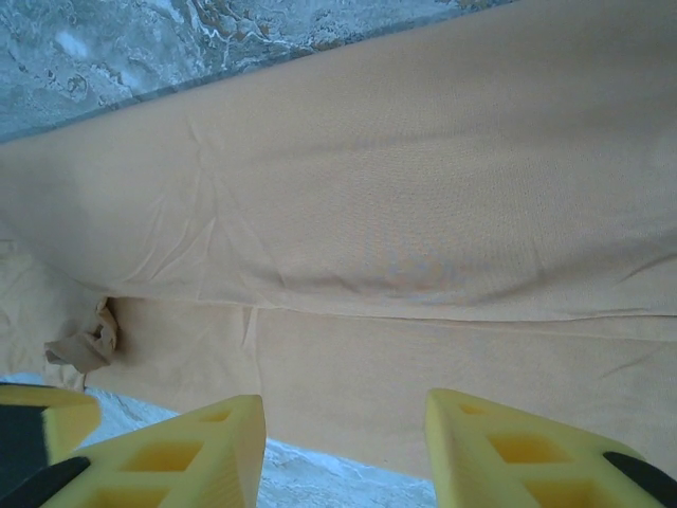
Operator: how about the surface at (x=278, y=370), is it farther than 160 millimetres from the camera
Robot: Yes
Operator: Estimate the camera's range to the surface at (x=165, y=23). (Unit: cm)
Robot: 22.3 centimetres
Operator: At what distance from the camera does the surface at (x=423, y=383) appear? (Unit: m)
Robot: 0.202 metres
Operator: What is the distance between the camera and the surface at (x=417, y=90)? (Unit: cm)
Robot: 17.0 centimetres
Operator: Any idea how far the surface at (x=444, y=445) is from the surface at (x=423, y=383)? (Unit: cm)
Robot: 12.9 centimetres
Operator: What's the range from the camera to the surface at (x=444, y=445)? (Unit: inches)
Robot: 3.1 inches
